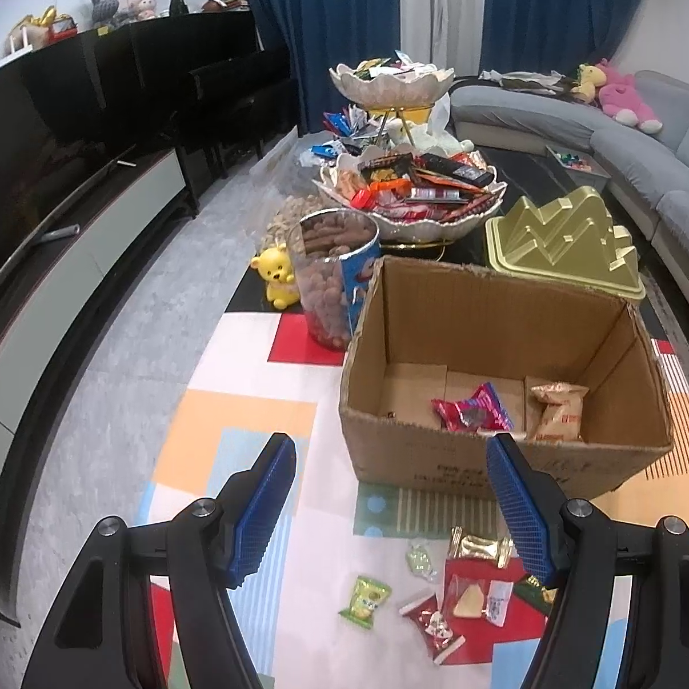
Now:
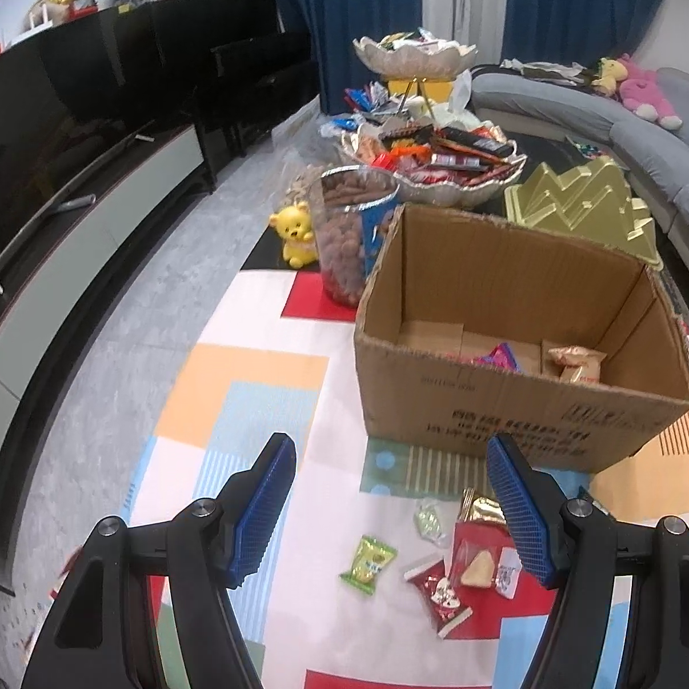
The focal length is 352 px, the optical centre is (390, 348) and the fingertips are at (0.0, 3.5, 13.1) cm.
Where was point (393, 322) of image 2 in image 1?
[377, 371]
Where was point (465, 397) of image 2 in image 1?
[447, 456]
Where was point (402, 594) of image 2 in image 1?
[399, 627]
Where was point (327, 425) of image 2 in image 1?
[318, 471]
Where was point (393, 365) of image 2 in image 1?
[377, 432]
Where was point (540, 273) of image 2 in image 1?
[521, 317]
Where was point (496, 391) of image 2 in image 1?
[477, 452]
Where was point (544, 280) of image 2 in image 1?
[525, 323]
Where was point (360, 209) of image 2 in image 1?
[340, 259]
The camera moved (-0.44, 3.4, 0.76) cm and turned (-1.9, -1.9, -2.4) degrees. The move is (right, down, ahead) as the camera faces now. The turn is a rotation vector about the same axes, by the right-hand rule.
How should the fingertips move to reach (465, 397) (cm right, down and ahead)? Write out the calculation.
In image 1: (447, 456)
Lens distortion: too large to triangulate
Depth: about 21.2 cm
Right of the camera = (x - centre x) * depth / focal length = (465 - 390) * 21.2 / 352 = 4.5 cm
Down from the camera = (y - centre y) * depth / focal length = (397 - 348) * 21.2 / 352 = 3.0 cm
From the fingertips = (right, down, depth) - fingertips = (4.5, 3.0, 21.2) - (0.0, 3.5, 13.1) = (4.5, -0.5, 8.1) cm
Between the fingers? no
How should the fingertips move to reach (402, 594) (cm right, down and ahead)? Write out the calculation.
In image 1: (399, 627)
Lens distortion: too large to triangulate
Depth: about 23.3 cm
Right of the camera: about 1.0 cm
Down from the camera: about 19.8 cm
From the fingertips = (right, down, depth) - fingertips = (1.0, 19.8, 23.3) - (0.0, 3.5, 13.1) = (1.0, 16.3, 10.2) cm
Between the fingers? no
